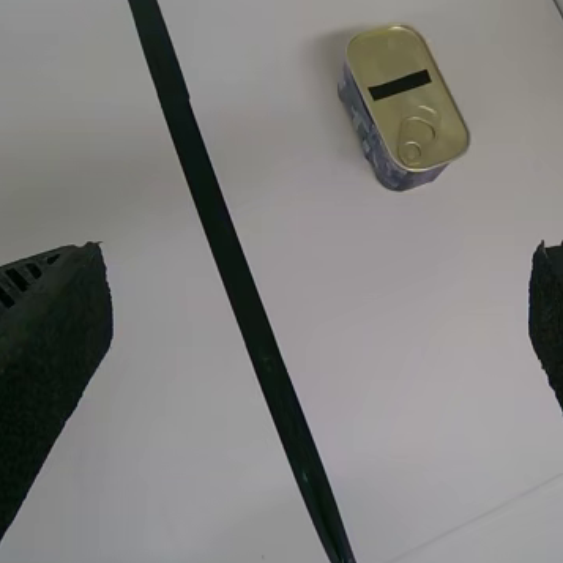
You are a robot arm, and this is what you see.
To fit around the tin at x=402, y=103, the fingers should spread 6.5 cm.
